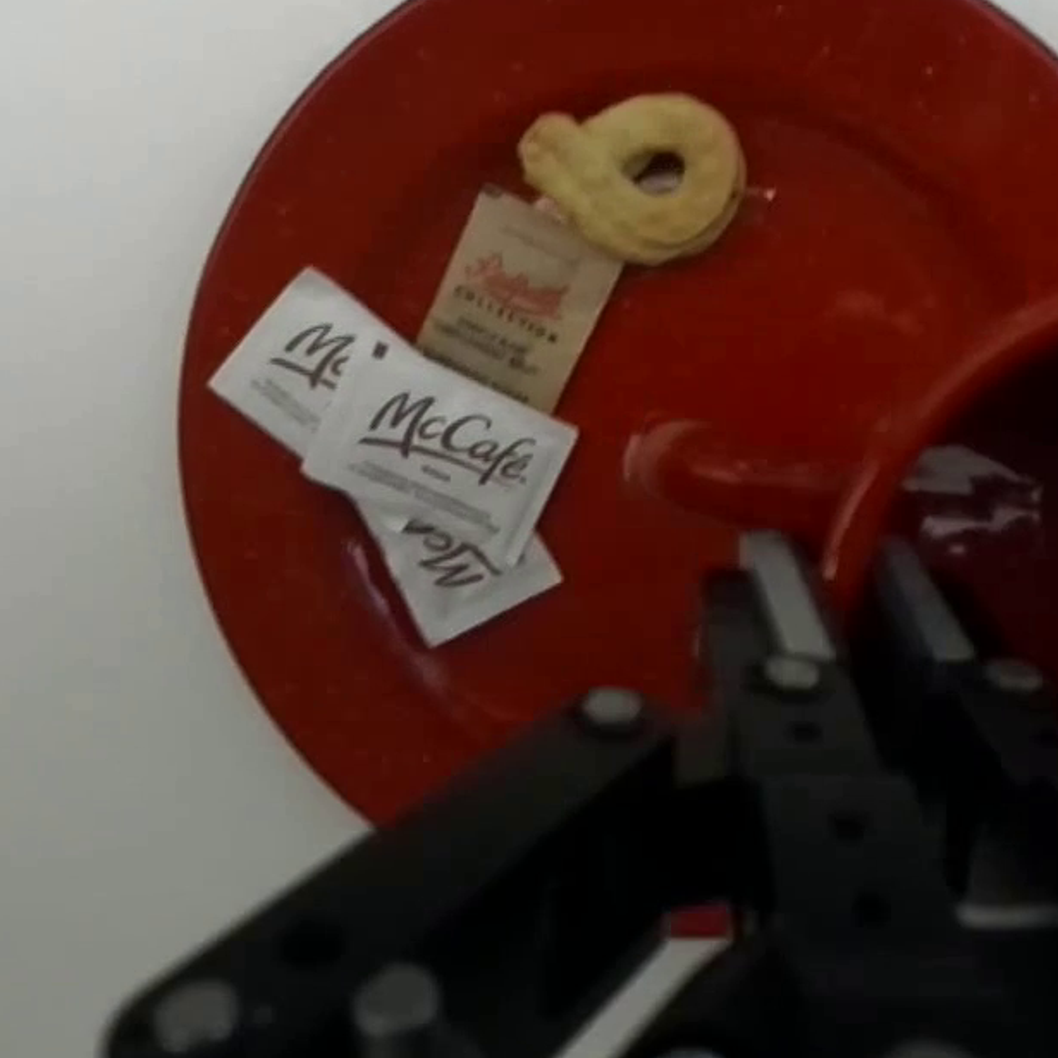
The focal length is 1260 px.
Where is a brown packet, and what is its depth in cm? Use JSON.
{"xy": [523, 295], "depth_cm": 32.9}
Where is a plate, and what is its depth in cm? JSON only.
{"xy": [952, 188], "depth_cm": 30.2}
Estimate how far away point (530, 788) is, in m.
0.110
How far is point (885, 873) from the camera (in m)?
0.093
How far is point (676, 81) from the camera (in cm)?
31.0
